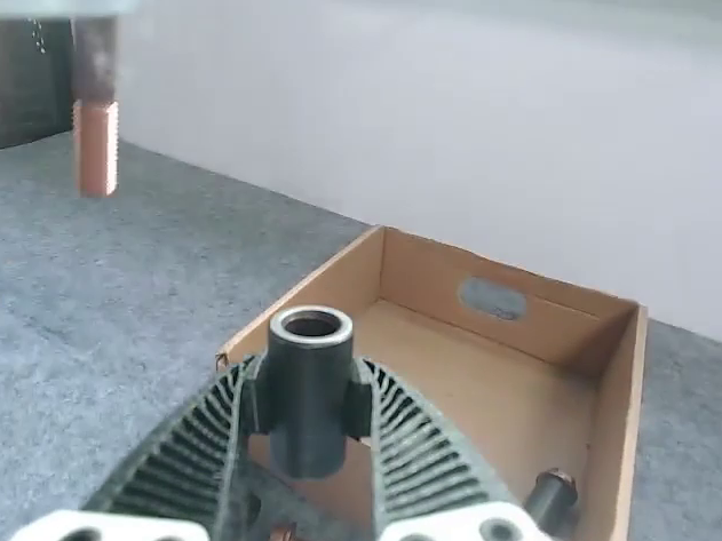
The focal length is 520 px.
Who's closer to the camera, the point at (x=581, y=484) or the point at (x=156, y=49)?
point at (x=581, y=484)

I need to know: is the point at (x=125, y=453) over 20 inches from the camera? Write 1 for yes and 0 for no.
0

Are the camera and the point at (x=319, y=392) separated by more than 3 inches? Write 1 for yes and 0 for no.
1

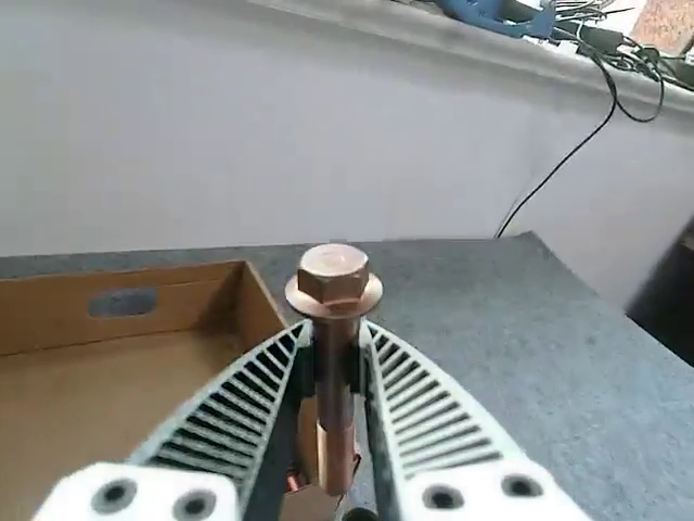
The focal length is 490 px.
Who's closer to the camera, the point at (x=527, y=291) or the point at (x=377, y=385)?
point at (x=377, y=385)

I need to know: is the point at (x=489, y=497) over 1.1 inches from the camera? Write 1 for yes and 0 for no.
1

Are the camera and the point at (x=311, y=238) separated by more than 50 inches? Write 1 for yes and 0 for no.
0

